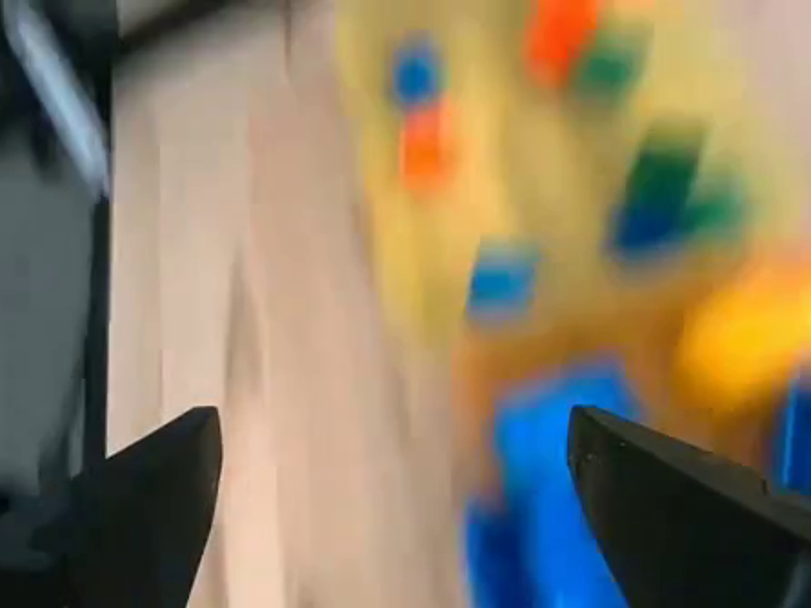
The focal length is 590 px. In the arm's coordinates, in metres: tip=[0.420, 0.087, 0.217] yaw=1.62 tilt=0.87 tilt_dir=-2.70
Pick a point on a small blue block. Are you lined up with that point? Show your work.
Small blue block: pixel (417, 57)
Going straight down, the gripper lands at: (525, 514)
Gap right in the image ≈ -0.048 m
Gap up in the image ≈ 0.337 m
Image right, in the arm's axes = (cos(yaw), sin(yaw)) = (cos(1.62), sin(1.62)) = (-0.049, 0.999)
Image up, in the arm's axes = (-sin(yaw), cos(yaw)) = (-0.999, -0.049)
Move = gap right × image right + gap up × image up = -0.048 × (-0.049, 0.999) + 0.337 × (-0.999, -0.049) = (-0.334, -0.064) m
Target = tip + move = (0.420, 0.087) + (-0.334, -0.064) = (0.086, 0.023) m
Length of the move = √((-0.334)² + (-0.064)²) = 0.340 m
Lined up (within 0.02 m)? 0.340 ≥ 0.02, so no
